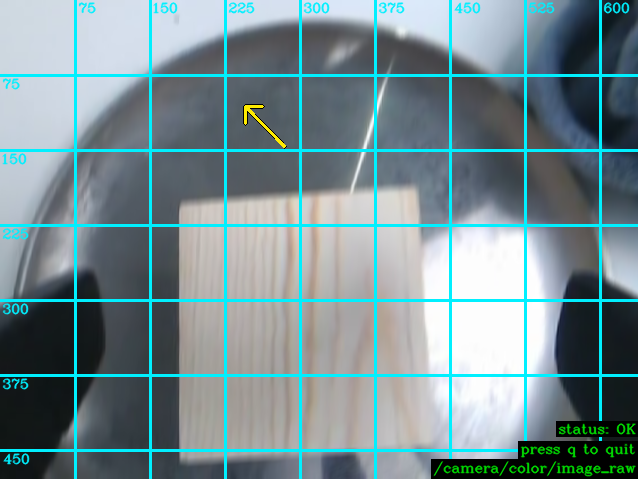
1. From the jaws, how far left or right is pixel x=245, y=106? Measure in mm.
left: 38
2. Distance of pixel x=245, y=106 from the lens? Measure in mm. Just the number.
271
